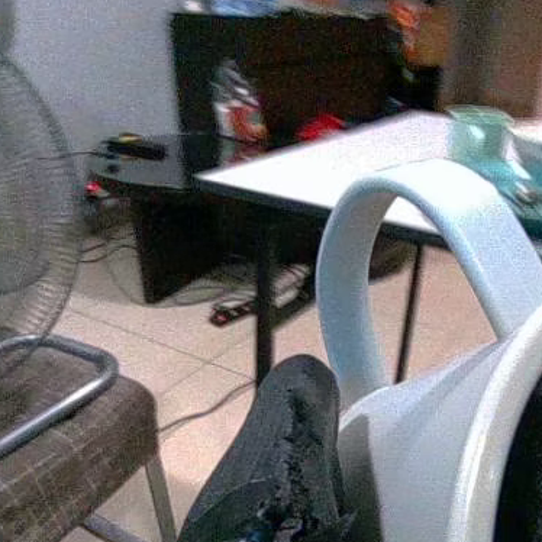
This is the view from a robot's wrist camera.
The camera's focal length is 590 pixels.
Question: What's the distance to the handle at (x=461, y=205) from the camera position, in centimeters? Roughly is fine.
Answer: 9 centimeters.

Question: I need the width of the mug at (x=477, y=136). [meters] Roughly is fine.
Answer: 0.07 meters.

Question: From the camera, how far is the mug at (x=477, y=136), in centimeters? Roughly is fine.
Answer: 75 centimeters.

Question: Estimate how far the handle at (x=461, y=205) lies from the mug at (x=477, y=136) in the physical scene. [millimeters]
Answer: 716 millimeters.

